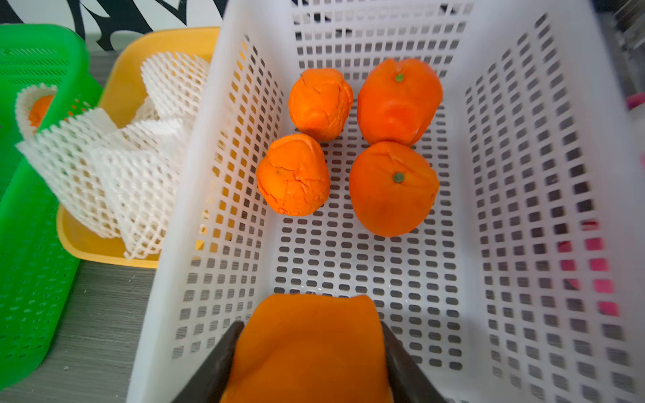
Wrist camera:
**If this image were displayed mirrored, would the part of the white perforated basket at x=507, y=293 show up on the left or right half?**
left

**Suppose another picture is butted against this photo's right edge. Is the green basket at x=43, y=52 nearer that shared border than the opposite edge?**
no

